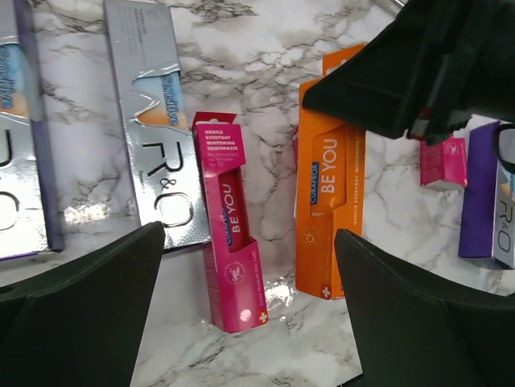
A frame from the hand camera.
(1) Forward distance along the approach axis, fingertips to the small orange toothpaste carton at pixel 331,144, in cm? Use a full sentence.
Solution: The forward offset of the small orange toothpaste carton at pixel 331,144 from the gripper's fingertips along the gripper's pointing direction is 9.5 centimetres.
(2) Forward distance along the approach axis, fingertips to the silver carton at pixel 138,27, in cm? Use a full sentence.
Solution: The forward offset of the silver carton at pixel 138,27 from the gripper's fingertips along the gripper's pointing direction is 16.1 centimetres.
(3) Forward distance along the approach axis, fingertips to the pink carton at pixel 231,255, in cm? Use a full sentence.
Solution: The forward offset of the pink carton at pixel 231,255 from the gripper's fingertips along the gripper's pointing direction is 3.6 centimetres.
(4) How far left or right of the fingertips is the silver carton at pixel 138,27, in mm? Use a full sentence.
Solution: Measured left/right from the fingertips, the silver carton at pixel 138,27 sits 82 millimetres left.
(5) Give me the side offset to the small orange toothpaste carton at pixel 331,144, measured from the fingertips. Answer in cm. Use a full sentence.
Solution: The lateral offset of the small orange toothpaste carton at pixel 331,144 from the gripper fingertips is 5.9 centimetres right.
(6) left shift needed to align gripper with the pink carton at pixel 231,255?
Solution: yes
